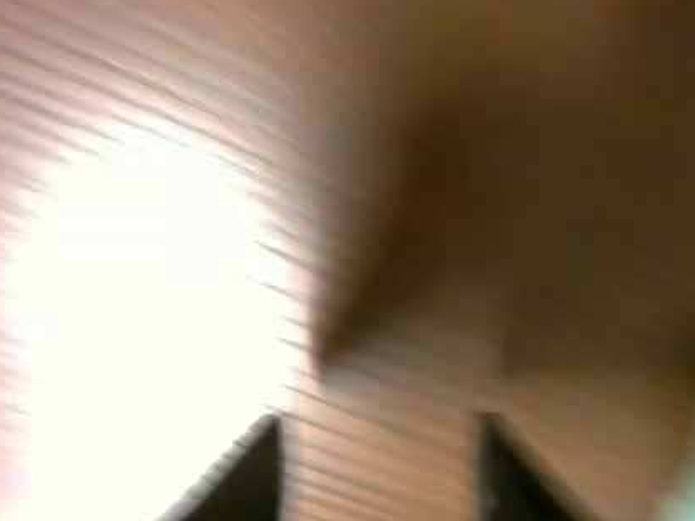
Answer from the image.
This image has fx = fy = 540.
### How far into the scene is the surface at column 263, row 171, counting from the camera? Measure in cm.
9.6 cm from the camera.

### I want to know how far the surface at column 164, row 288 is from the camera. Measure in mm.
Approximately 105 mm.

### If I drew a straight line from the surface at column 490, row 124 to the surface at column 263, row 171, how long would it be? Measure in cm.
It comes to 4.0 cm.

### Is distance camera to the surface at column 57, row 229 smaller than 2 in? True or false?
False

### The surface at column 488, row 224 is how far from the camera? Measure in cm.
The camera is 9.8 cm from the surface at column 488, row 224.

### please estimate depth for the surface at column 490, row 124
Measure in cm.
The depth is 9.1 cm.

